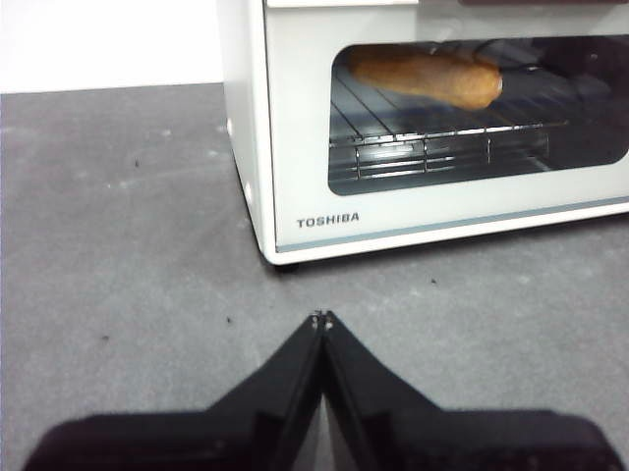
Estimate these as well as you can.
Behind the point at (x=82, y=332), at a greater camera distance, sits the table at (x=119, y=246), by 7.1cm.
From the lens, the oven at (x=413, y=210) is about 29.7cm away.
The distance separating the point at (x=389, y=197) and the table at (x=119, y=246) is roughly 21.1cm.
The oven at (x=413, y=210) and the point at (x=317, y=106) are 10.1cm apart.
